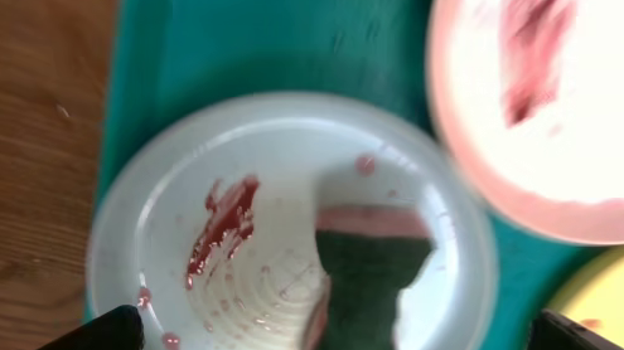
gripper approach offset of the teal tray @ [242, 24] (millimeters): 114
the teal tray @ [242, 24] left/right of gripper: left
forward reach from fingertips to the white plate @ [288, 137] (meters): 0.105
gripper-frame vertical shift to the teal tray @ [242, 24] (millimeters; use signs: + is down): -57
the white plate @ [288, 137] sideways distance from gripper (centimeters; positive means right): -2.1
